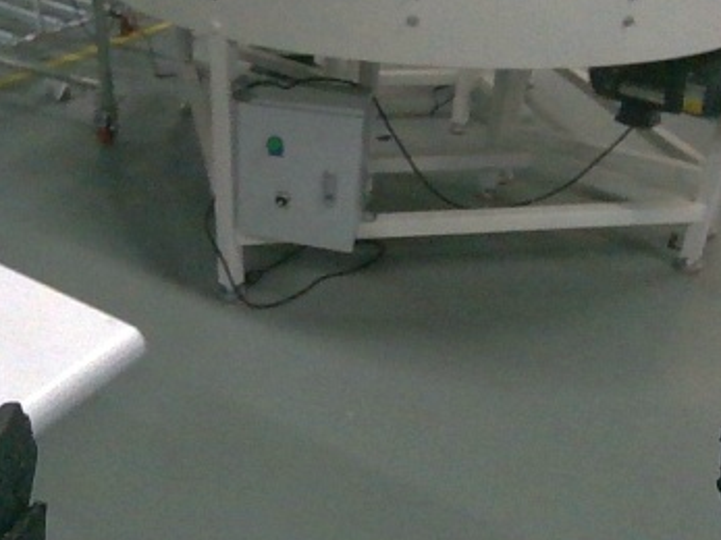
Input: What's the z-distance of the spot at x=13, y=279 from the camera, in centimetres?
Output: roughly 58.2 centimetres
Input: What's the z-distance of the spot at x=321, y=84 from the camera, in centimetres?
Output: roughly 173.9 centimetres
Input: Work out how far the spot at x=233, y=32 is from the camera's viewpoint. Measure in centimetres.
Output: roughly 155.9 centimetres
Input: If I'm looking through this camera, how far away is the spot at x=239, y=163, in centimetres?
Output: roughly 172.0 centimetres
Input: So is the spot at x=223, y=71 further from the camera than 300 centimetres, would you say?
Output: nope
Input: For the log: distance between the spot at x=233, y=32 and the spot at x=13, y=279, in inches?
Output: roughly 42.4 inches
